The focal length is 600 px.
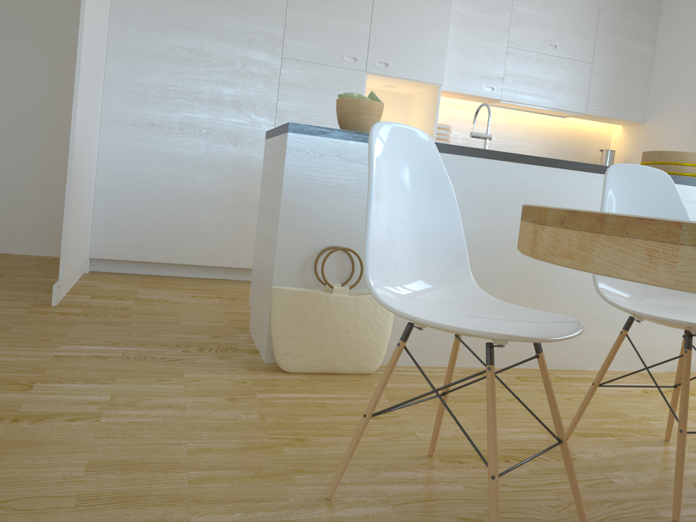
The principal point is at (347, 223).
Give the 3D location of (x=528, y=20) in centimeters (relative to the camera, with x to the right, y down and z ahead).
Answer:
(144, -161, 479)

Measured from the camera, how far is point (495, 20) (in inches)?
185

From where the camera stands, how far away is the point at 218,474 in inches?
57.4

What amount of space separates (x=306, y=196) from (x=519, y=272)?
1020mm

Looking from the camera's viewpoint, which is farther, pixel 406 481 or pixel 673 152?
pixel 673 152

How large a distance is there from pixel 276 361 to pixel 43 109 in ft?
9.92

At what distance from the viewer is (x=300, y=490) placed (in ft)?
4.67

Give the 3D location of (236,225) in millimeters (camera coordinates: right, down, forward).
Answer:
(-755, 20, 4087)

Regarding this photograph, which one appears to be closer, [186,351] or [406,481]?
[406,481]

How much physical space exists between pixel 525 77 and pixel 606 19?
0.91 metres

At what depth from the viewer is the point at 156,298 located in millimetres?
3343

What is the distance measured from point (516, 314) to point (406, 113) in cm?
368

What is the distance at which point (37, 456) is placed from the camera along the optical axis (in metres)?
1.45

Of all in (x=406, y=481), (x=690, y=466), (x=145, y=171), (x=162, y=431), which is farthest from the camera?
(x=145, y=171)

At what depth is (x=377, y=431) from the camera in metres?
1.82

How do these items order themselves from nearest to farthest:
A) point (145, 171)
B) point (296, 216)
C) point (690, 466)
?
point (690, 466)
point (296, 216)
point (145, 171)

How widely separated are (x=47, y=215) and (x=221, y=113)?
1.51 metres

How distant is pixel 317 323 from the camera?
227 cm

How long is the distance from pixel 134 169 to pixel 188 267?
0.75 meters

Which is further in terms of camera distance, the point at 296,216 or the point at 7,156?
the point at 7,156

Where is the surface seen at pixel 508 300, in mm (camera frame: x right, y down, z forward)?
(711, 344, 2660)

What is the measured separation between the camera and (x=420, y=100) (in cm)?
476

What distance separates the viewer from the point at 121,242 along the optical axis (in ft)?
12.8
